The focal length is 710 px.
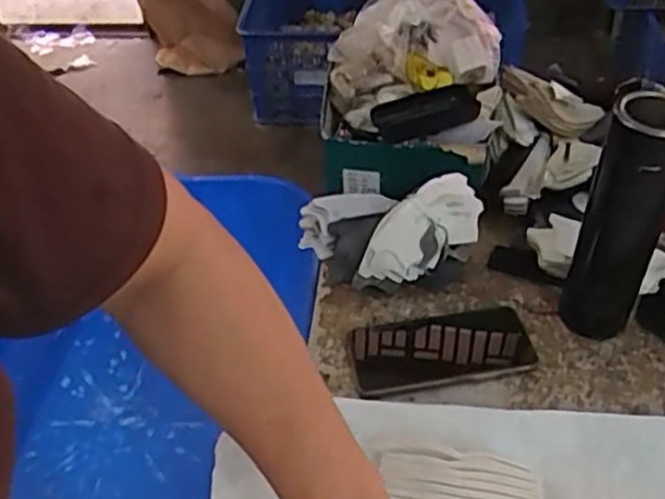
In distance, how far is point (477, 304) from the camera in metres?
0.692

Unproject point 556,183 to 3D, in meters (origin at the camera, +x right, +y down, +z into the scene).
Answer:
(0.245, -0.072, 0.766)

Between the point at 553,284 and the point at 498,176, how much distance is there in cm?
17.1

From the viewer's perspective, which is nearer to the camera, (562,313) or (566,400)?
(566,400)

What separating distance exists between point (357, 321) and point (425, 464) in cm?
18.5

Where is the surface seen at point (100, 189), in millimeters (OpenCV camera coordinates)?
(-190, -49, 599)

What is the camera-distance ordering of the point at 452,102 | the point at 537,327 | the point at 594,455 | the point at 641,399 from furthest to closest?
the point at 452,102
the point at 537,327
the point at 641,399
the point at 594,455

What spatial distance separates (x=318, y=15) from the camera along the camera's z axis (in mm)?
2432

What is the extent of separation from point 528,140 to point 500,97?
0.058 metres

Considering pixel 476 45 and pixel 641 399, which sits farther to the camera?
pixel 476 45

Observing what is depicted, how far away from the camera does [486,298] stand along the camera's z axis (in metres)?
0.696

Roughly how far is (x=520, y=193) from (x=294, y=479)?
0.469 m

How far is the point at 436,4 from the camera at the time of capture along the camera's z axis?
828mm

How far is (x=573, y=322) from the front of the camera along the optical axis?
2.177 ft

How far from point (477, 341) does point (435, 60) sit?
0.333 meters

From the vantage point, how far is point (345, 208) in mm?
738

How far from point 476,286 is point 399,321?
9.4cm

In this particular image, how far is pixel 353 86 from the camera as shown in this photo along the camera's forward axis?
32.03 inches

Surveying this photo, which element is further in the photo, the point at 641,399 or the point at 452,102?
the point at 452,102

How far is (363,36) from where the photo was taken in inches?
33.14

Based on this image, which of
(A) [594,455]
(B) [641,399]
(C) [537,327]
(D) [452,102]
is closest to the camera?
(A) [594,455]

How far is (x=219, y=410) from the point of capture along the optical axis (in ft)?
1.210

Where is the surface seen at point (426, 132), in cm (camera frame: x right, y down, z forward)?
(10.0, -12.3, 74.8)
